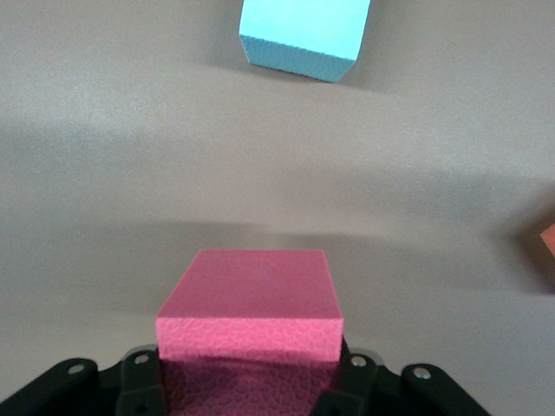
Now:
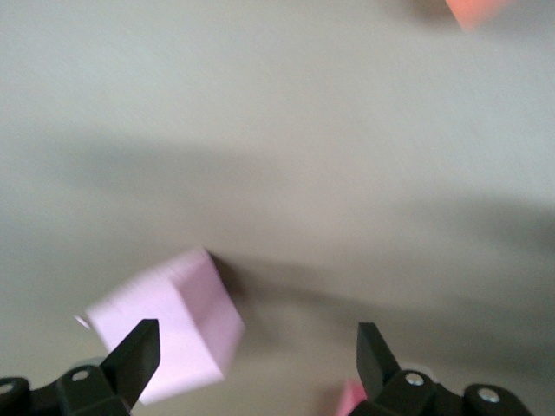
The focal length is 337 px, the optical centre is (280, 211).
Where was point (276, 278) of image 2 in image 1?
out of view
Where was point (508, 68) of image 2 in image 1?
out of view
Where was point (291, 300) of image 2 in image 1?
out of view
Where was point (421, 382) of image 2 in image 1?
on the gripper
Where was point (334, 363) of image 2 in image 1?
out of view
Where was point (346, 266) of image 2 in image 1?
out of view
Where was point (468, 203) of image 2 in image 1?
out of view
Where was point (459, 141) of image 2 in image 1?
out of view
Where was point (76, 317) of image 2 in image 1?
out of view
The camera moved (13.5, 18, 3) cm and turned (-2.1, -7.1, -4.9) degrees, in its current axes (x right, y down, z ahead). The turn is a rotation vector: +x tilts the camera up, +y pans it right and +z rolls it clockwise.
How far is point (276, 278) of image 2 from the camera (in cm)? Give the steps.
Match in image 1: out of view, so can't triangulate
Depth by eye ≈ 24.1 cm
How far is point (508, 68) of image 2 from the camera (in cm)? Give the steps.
Match in image 1: out of view, so can't triangulate
Depth by eye ≈ 19.5 cm
